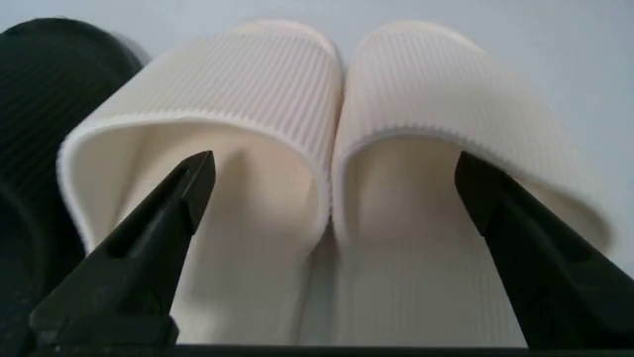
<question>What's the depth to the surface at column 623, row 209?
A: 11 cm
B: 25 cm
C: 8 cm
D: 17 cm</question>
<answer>D: 17 cm</answer>
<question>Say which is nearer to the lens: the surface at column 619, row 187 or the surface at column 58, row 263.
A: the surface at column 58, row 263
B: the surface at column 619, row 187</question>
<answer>A: the surface at column 58, row 263</answer>
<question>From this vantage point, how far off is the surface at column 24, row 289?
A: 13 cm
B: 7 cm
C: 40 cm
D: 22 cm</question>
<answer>A: 13 cm</answer>
